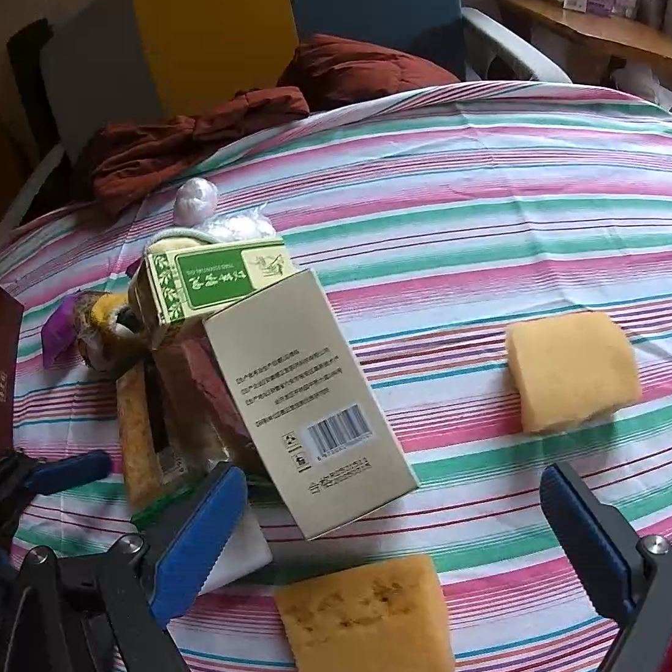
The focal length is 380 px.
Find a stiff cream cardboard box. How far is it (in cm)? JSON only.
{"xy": [328, 447], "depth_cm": 13.7}
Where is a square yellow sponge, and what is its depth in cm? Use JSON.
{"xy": [573, 365], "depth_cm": 16.8}
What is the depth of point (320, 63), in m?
0.451
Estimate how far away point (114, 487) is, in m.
0.187
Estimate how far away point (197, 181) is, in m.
0.260
